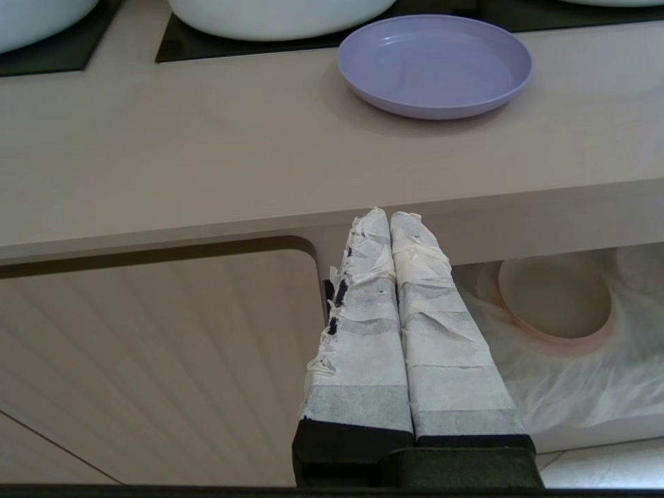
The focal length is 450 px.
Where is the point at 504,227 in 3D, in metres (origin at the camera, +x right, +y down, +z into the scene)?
(0.154, -0.019, 0.391)

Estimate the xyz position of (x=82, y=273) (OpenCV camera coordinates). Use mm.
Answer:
(-214, 21, 394)

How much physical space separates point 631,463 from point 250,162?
1.117m

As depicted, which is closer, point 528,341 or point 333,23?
point 333,23

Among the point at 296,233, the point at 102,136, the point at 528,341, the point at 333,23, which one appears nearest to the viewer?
the point at 296,233

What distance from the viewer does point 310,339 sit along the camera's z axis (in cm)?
48.9

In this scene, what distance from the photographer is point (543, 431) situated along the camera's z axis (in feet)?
2.532

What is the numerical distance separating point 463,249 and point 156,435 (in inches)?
21.15

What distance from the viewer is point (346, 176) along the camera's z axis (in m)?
0.385

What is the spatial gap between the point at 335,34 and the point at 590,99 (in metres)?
0.301

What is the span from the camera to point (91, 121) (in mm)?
469

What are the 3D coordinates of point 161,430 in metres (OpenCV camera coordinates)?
(-0.246, 0.264, 0.657)

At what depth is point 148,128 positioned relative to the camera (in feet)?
1.487

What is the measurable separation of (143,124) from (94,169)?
0.071 meters

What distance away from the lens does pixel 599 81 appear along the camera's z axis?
0.462 m

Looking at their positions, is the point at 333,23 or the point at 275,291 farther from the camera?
the point at 333,23

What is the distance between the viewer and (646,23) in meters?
0.541

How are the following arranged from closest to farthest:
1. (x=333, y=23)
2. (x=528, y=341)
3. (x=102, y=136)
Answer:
(x=102, y=136) < (x=333, y=23) < (x=528, y=341)

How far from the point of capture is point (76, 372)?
51.7cm

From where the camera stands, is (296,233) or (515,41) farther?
(515,41)

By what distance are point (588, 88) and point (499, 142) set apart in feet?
0.470

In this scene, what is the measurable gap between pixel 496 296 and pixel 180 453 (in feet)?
1.929

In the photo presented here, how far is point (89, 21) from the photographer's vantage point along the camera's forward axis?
61.7 cm
